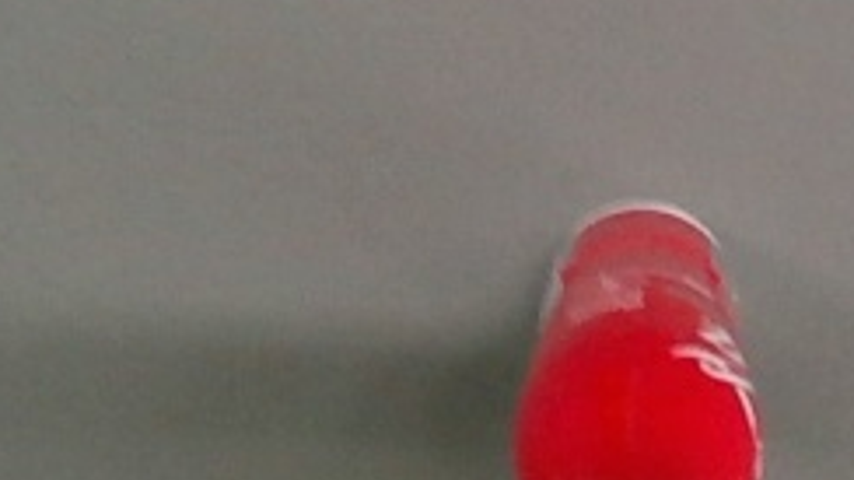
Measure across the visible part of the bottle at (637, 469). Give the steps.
Physical size: about 4.5 cm
Opposite edges: (516, 469), (761, 469)
Size in pixels = 761 - 516 = 245 px
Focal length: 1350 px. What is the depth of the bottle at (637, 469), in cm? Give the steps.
Depth = focal length * physical size / size in pixels = 1350 * 4.5 / 245 = 24.8 cm
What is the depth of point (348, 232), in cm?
37.8
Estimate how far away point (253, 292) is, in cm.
38.3
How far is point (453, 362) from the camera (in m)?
0.39
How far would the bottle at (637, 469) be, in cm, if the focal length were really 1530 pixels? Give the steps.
Depth = focal length * physical size / size in pixels = 1530 * 4.5 / 245 = 28.1 cm
